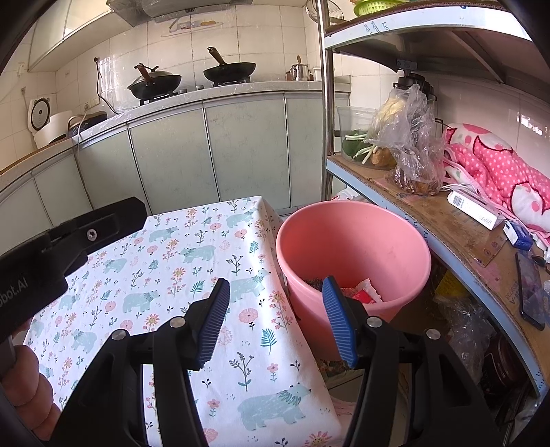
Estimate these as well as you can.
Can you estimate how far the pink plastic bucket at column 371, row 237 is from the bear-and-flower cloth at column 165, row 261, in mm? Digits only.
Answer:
374
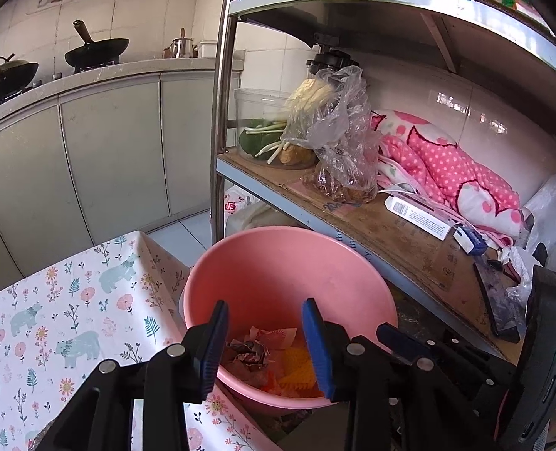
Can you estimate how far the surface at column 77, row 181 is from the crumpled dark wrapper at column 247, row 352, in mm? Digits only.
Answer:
851
